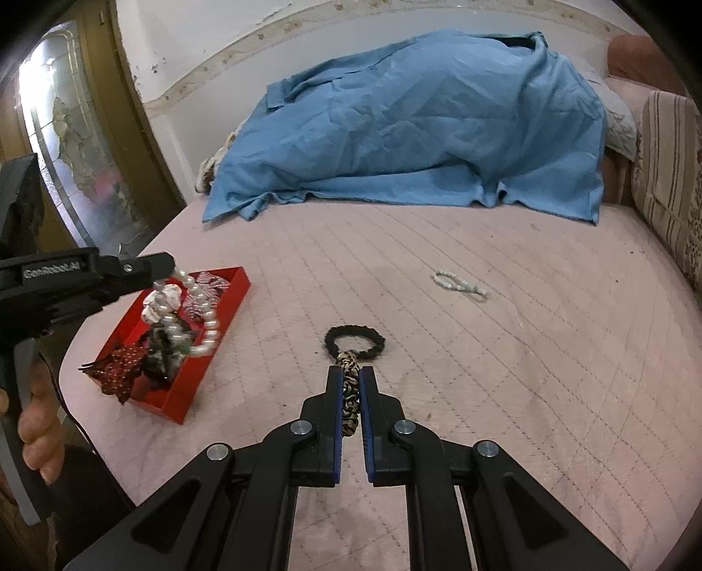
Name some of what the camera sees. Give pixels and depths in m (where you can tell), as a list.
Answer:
- black bracelet (354, 341)
- red tray (211, 352)
- small pale beaded bracelet (461, 285)
- leopard-print braided bracelet (350, 395)
- white pearl bracelet (193, 308)
- pink quilted bed cover (505, 374): 0.212 m

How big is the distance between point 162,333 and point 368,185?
1.514 feet

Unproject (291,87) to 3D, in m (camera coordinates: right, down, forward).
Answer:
(-0.179, -0.697, 0.650)

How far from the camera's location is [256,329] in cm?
32.3

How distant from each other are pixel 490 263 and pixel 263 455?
0.344m

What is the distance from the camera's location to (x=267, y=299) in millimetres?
359

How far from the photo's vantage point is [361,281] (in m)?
0.345

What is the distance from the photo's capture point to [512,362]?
21.8cm

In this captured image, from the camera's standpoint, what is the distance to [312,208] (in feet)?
1.789

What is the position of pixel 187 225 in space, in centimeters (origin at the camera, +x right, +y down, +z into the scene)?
(-47.4, -23.0, 67.9)

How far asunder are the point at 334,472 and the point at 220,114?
1239 mm

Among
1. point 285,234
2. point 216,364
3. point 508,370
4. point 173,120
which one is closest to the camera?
point 508,370

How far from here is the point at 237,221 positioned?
592 millimetres

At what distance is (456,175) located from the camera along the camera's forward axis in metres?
0.458

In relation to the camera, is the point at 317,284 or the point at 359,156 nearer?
the point at 317,284

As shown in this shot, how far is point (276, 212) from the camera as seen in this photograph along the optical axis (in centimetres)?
57.6

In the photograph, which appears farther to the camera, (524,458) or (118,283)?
(524,458)

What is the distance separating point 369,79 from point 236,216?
49.2 centimetres
